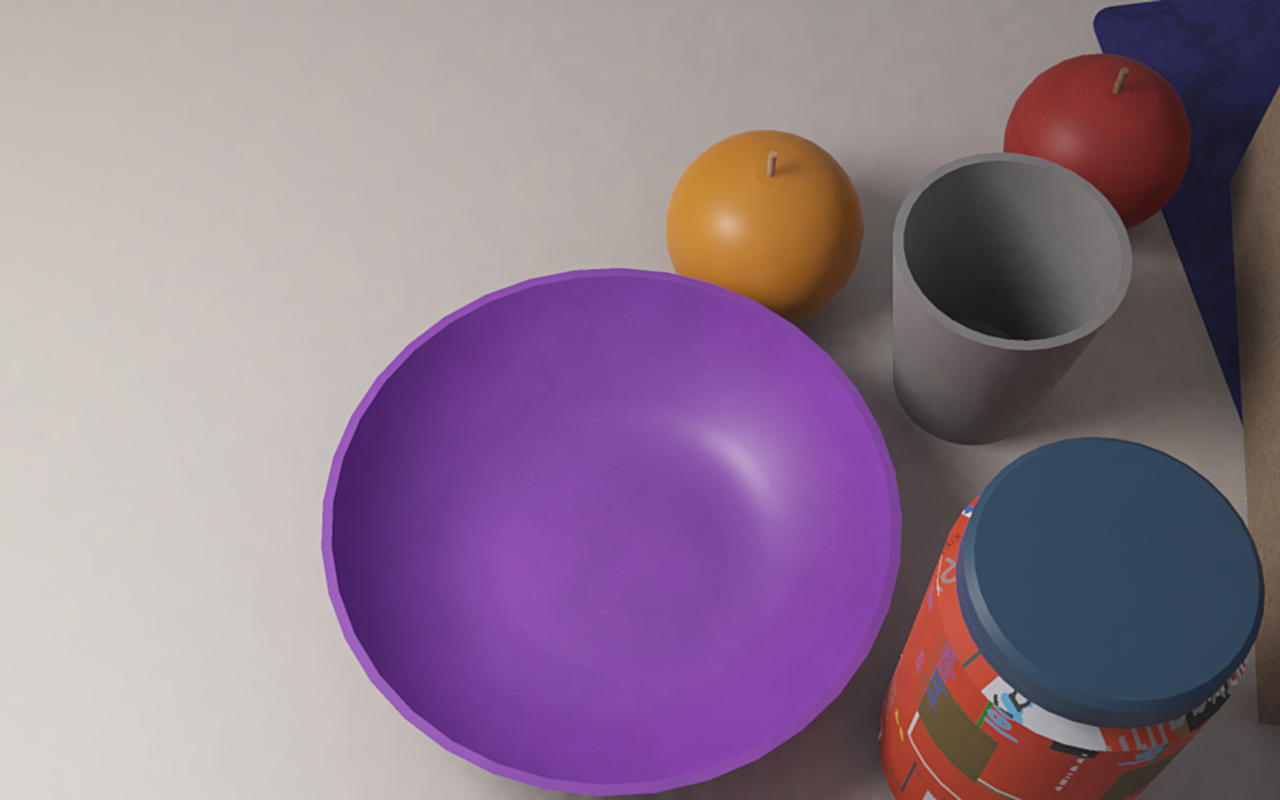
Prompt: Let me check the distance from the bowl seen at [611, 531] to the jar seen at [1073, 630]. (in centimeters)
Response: approx 18.9 cm

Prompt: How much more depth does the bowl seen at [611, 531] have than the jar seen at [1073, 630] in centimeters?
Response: The bowl seen at [611, 531] is farther by 15.7 cm.

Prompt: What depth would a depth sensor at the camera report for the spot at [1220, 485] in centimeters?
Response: 53.7 cm, roughly.

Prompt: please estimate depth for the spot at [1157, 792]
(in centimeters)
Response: 48.8 cm from the camera.

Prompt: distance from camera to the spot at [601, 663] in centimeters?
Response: Depth: 50.3 cm.

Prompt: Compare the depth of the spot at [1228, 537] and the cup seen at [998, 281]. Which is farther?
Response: The cup seen at [998, 281] is the more distant one.

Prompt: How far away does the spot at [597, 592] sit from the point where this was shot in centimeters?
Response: The depth is 51.4 cm.

